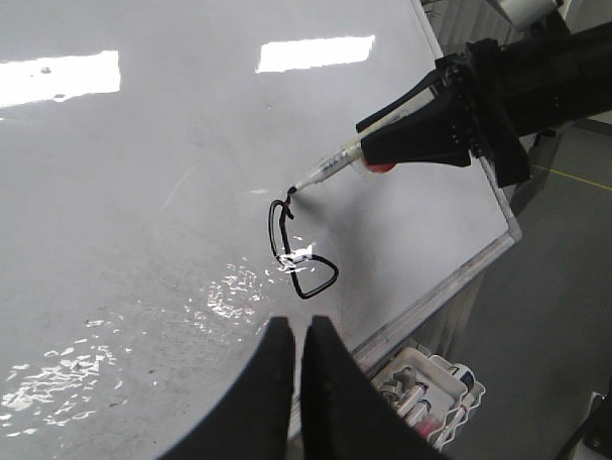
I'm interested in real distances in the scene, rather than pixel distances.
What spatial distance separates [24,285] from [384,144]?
0.770ft

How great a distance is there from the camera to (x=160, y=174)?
1.037 ft

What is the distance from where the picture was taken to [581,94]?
309mm

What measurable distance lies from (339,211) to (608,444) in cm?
34.0

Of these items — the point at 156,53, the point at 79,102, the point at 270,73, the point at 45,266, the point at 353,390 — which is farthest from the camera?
the point at 270,73

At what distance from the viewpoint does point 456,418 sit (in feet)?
1.936

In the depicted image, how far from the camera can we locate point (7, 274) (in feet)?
0.803

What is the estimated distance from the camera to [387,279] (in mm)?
446

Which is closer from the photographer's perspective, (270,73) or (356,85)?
(270,73)

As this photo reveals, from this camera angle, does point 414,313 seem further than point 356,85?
No

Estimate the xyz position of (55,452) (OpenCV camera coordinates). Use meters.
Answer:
(-0.118, 0.105, 0.241)

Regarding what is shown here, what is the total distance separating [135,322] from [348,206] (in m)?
0.215

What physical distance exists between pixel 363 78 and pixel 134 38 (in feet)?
0.812

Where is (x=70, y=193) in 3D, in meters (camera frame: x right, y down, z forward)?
(-0.130, -0.020, 0.275)

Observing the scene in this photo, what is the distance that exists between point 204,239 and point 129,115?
9.1 centimetres

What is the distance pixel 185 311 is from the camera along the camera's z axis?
0.998 ft

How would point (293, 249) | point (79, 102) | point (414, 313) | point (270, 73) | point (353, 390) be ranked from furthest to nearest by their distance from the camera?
point (414, 313)
point (270, 73)
point (293, 249)
point (79, 102)
point (353, 390)

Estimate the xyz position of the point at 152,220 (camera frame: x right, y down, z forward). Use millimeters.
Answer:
(-94, -6, 304)

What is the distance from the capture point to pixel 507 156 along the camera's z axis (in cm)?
29.4

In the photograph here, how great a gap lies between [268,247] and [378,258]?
0.407 feet

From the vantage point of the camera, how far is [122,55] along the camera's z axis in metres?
0.319

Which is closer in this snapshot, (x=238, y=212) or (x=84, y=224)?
(x=84, y=224)

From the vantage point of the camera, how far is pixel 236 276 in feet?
1.103
